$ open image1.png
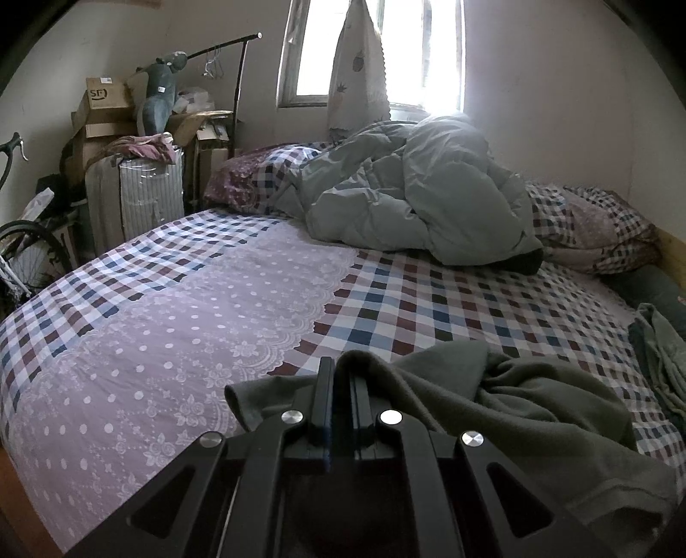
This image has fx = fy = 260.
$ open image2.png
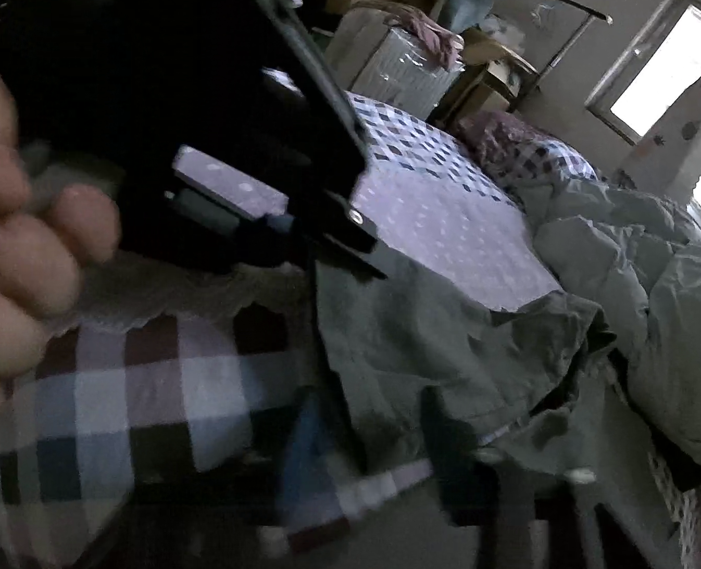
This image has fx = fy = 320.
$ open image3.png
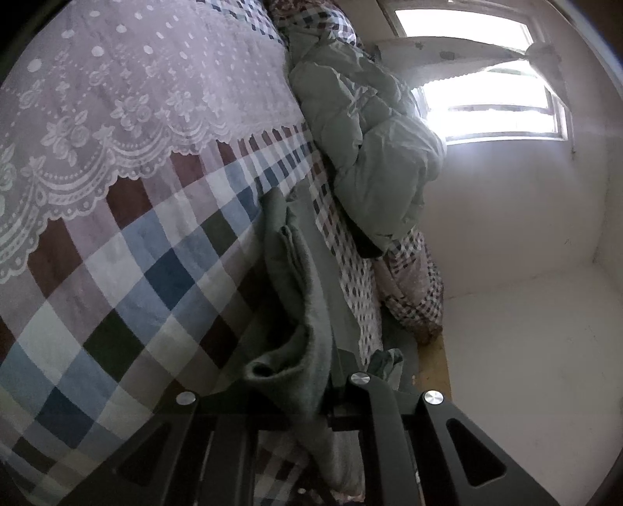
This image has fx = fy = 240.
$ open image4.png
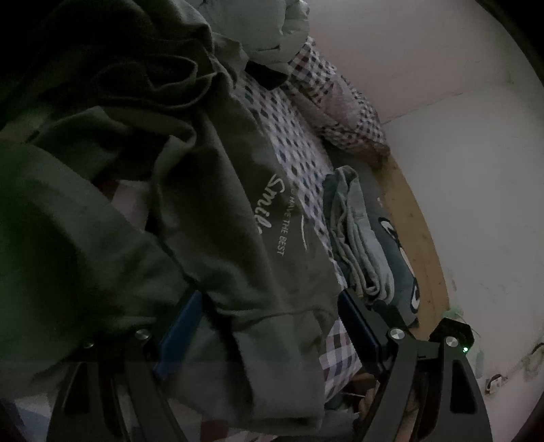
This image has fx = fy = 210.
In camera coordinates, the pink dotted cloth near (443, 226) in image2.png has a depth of 34.9 centimeters.
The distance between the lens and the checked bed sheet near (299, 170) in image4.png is 45.2 centimeters.
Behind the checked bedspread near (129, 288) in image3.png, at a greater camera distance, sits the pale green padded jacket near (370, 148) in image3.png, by 38.8 centimeters.
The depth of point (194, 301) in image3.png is 12.4 centimeters.
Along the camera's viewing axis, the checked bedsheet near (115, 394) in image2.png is 9.1 centimeters out.
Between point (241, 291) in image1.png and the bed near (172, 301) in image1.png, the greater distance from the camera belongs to point (241, 291) in image1.png.
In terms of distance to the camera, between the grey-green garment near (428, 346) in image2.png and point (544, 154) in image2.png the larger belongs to point (544, 154) in image2.png.
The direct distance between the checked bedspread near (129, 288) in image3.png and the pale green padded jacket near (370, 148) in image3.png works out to 53.1 centimeters.
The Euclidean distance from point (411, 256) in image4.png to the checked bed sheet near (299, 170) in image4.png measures 87.9 centimeters.
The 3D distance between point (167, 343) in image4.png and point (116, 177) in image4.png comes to 9.6 centimeters.
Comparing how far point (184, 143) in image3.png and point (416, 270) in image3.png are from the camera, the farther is point (416, 270) in image3.png.
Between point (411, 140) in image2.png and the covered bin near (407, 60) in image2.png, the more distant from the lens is the covered bin near (407, 60) in image2.png.
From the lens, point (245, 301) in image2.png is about 14.0 centimeters away.
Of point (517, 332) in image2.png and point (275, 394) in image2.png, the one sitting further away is point (517, 332) in image2.png.
